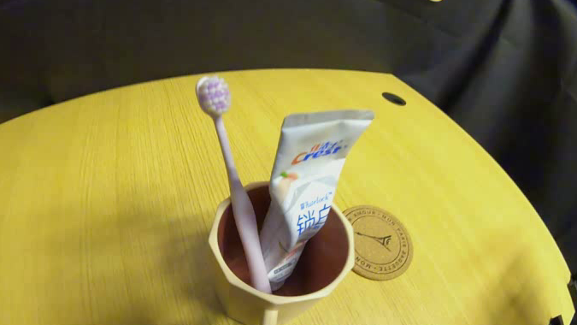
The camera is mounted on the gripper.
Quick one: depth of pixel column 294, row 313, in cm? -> ~12.9 centimetres
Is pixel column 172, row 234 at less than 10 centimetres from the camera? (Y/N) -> N
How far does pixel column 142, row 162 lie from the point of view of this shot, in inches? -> ~10.5 inches
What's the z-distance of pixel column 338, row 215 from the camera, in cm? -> ~14.6 centimetres
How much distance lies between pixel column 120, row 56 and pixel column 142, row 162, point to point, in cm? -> ~21.3 centimetres
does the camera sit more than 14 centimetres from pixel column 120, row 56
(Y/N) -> Y
